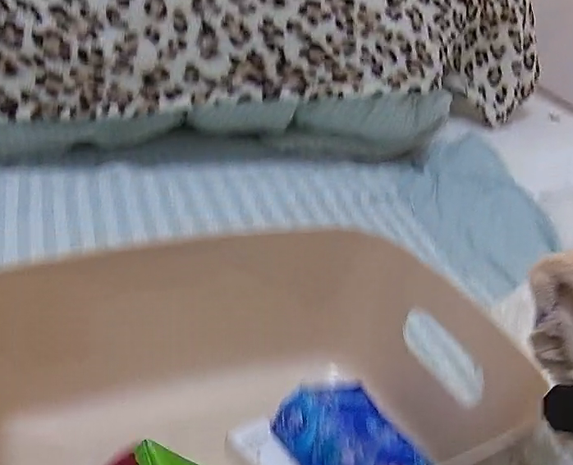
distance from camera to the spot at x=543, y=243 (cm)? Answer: ~72.1 centimeters
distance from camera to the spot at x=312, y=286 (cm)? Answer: ~44.0 centimeters
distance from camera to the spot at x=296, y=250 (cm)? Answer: ~42.2 centimeters
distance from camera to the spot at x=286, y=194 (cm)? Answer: ~69.9 centimeters
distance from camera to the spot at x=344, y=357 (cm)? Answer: ~46.4 centimeters
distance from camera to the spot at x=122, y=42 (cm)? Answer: ~62.5 centimeters
